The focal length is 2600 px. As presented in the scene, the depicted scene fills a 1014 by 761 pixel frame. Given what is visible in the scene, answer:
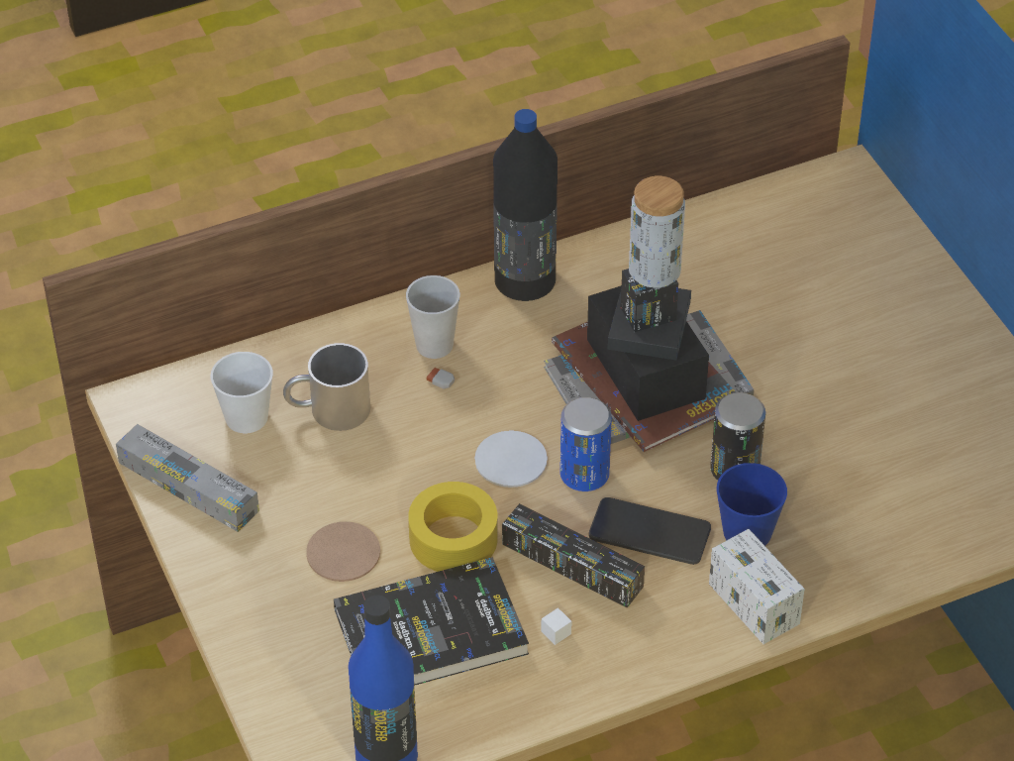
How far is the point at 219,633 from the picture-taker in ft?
10.815

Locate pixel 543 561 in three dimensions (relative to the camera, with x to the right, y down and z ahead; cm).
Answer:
(4.7, 23.4, 336.2)

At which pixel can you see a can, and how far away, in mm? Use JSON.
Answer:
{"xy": [585, 444], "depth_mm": 3376}

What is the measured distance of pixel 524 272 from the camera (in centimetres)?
364.8

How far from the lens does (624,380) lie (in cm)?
350.4

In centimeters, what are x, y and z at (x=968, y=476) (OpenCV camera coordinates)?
(61.7, 12.8, 346.8)

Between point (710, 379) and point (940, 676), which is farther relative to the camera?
point (940, 676)

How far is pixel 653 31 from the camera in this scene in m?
5.121

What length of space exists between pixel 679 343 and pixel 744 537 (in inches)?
12.03

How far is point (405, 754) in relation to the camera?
3.119m

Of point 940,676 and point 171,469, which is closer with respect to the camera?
point 171,469

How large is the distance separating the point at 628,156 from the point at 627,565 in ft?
2.575

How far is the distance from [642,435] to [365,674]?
25.65 inches

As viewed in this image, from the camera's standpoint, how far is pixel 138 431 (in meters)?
3.472

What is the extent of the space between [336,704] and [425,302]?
0.646 metres

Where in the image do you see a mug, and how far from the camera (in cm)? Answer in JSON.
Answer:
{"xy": [336, 386], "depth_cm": 346.1}

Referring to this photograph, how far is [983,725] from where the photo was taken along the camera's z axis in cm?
400.8

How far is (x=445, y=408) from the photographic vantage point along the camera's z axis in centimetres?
355.2

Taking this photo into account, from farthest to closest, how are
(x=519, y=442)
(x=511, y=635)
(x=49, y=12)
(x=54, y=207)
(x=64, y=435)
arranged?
(x=49, y=12), (x=54, y=207), (x=64, y=435), (x=519, y=442), (x=511, y=635)
